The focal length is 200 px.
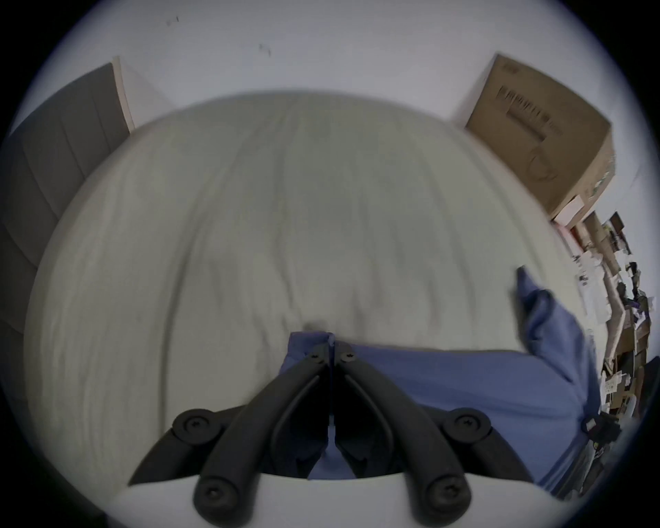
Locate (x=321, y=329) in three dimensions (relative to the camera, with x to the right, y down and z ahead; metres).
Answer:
(-0.006, 0.047, 0.137)

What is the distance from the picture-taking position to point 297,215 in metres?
0.188

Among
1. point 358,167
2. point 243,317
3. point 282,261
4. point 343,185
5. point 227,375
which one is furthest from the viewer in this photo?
point 358,167

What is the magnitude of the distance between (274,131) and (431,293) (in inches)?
13.89

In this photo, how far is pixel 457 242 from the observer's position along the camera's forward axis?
0.667ft

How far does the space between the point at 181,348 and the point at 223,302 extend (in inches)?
2.05

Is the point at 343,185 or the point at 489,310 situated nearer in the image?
the point at 489,310

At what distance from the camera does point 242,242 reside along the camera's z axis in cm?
16.5

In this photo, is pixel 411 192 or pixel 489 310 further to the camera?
pixel 411 192

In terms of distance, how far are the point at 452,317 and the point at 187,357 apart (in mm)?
225

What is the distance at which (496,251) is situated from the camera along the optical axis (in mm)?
211

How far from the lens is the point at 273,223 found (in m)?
0.181

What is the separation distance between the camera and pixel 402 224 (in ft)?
0.663

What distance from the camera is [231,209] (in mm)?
184

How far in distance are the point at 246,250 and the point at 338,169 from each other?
16.1cm

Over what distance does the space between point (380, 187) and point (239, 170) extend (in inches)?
7.26

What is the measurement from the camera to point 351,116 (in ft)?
1.263

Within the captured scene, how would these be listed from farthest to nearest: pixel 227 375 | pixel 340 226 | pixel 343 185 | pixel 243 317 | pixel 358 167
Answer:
pixel 358 167
pixel 343 185
pixel 340 226
pixel 243 317
pixel 227 375

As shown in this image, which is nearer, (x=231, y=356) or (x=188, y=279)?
(x=231, y=356)

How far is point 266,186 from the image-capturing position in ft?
0.680

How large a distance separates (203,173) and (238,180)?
0.220ft

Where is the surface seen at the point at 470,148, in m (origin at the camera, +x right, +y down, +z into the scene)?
(0.470, -0.391, 0.468)

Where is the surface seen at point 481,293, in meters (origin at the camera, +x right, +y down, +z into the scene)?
(0.166, 0.031, 0.171)
